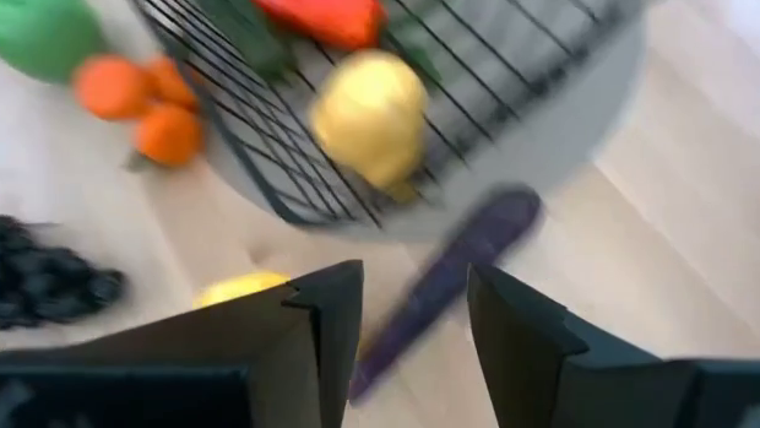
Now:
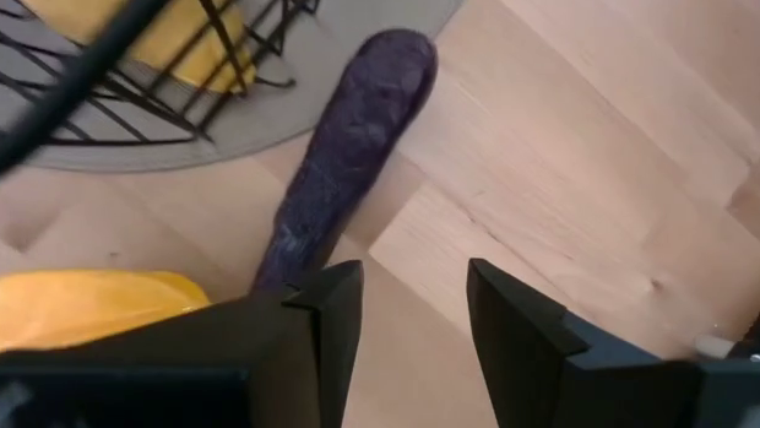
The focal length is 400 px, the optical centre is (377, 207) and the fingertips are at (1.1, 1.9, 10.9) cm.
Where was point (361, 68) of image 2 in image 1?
[487, 204]
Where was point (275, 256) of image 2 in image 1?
[403, 314]
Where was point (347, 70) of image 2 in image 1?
[478, 207]
